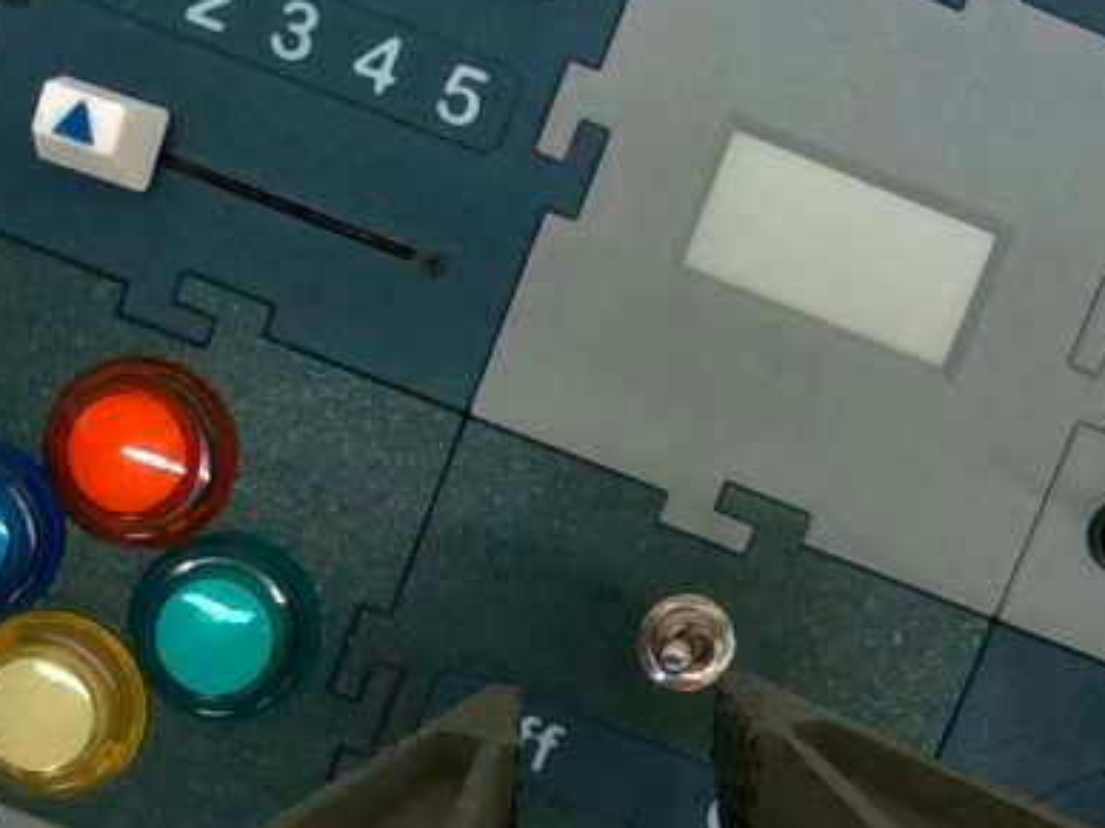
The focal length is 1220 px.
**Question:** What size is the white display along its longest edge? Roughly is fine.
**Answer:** It comes to about 2 in.

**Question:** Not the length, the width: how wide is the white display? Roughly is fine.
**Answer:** About 1 in across.

